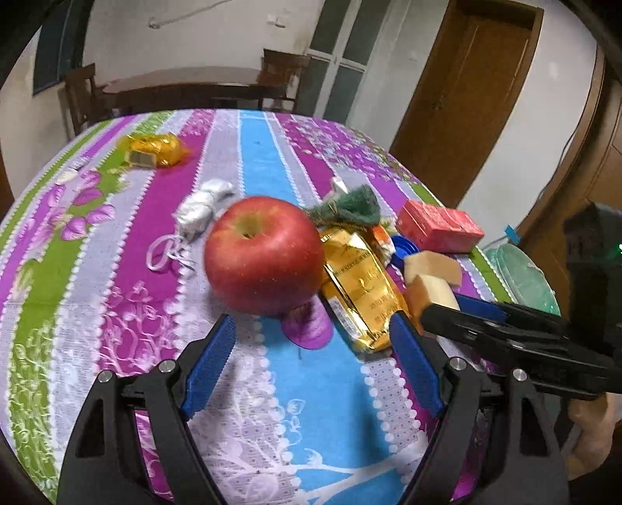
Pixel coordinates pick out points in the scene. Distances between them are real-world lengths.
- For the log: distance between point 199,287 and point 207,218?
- 66 mm.
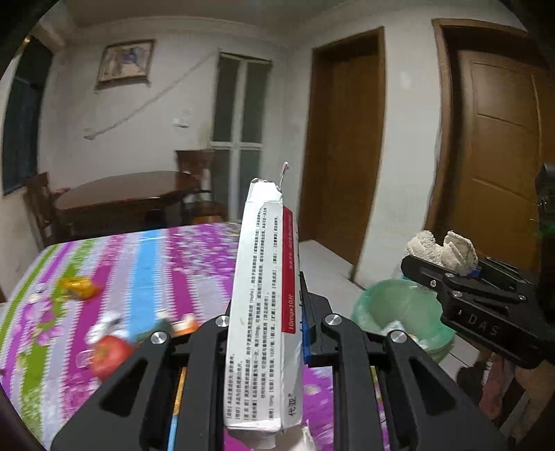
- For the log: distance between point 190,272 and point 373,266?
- 1430 mm.
